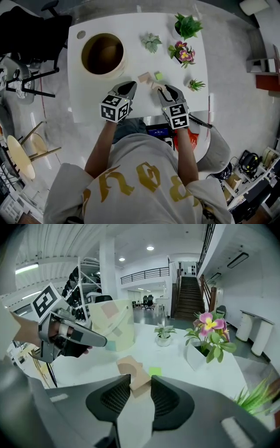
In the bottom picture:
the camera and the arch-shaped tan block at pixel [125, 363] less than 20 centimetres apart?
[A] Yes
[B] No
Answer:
[A] Yes
